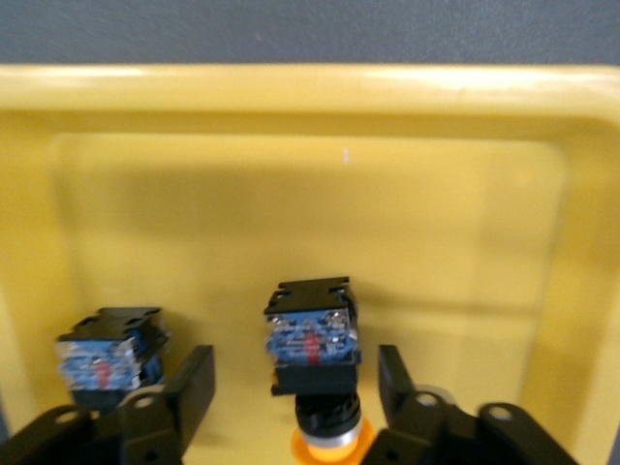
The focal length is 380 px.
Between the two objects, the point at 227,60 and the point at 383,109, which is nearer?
the point at 383,109

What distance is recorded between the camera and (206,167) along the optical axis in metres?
0.159

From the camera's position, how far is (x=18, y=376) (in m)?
0.165

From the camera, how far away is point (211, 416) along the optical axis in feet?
0.659

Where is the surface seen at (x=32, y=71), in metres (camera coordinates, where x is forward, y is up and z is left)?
(0.126, 0.055, 0.095)

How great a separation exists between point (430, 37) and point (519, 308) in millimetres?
120

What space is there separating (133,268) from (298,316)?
0.088 meters

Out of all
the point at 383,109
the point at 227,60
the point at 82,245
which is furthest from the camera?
the point at 82,245

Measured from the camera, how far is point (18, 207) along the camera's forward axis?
0.154 meters

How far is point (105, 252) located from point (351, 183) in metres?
0.119

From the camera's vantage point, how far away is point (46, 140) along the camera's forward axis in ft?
0.505

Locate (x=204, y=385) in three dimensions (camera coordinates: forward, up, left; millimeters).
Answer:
(144, -58, 42)

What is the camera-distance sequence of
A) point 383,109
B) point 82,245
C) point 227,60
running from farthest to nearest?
point 82,245 > point 227,60 > point 383,109

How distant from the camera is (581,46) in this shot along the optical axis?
0.135m

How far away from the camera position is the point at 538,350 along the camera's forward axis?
170 millimetres

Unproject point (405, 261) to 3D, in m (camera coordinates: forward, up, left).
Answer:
(0.165, -0.012, -0.041)

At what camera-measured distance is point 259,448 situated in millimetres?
205

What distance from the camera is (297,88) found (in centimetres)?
12.4

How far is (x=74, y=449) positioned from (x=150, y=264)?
9.0 cm

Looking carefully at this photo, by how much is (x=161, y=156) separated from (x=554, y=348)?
0.621 feet

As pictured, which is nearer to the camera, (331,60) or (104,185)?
(331,60)

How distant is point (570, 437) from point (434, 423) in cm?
10.5

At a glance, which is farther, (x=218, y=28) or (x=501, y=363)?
(x=501, y=363)
